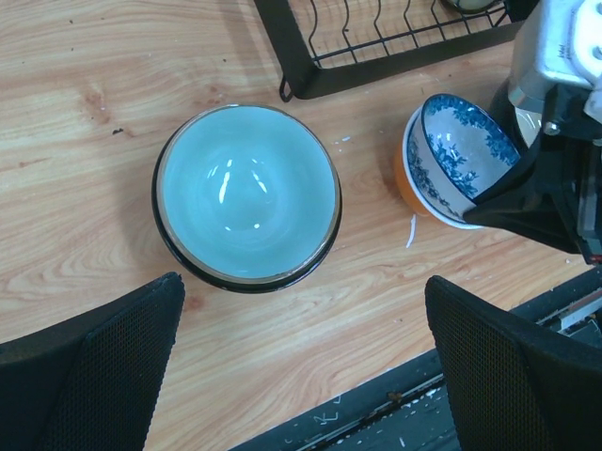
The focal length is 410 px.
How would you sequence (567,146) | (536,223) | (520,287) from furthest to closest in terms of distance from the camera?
(520,287) > (536,223) > (567,146)

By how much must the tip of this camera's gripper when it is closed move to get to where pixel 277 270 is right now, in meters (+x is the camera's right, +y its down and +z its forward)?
(-0.016, 0.010, 0.121)

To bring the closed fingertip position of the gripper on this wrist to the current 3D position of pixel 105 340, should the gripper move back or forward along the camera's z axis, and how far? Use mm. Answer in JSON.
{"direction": "back", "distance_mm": 57}

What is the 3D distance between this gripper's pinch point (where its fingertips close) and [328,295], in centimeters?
20.7

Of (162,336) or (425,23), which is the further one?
(425,23)

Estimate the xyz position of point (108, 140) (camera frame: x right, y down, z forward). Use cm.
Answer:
(-14.8, -6.5, 31.2)

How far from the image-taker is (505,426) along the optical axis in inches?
3.49

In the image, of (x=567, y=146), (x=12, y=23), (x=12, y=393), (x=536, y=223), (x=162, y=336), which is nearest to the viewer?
(x=12, y=393)

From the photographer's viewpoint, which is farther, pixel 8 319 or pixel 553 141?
pixel 8 319

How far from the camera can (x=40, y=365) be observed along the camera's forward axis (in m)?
0.070

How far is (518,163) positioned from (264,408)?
257 mm

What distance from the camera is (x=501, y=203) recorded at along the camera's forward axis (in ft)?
0.848

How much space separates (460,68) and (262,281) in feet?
1.084

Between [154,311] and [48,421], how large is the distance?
0.050 meters

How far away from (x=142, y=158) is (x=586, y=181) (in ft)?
0.952

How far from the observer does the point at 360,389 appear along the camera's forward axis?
0.352 m

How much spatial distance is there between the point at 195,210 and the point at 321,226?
0.087 metres

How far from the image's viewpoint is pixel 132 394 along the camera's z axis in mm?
106

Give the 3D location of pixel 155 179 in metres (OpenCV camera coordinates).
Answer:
(-0.090, -0.028, 0.252)

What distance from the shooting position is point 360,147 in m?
0.380

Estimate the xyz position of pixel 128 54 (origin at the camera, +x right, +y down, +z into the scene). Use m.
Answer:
(-0.138, -0.136, 0.325)

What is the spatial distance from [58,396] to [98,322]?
0.072 ft

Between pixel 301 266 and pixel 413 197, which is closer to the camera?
pixel 301 266

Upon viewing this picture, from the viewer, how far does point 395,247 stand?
0.378m

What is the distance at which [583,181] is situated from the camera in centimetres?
18.8

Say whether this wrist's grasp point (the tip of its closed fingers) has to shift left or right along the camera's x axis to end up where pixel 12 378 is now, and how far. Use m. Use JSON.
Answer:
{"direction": "left", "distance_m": 0.046}

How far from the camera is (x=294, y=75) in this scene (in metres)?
0.320
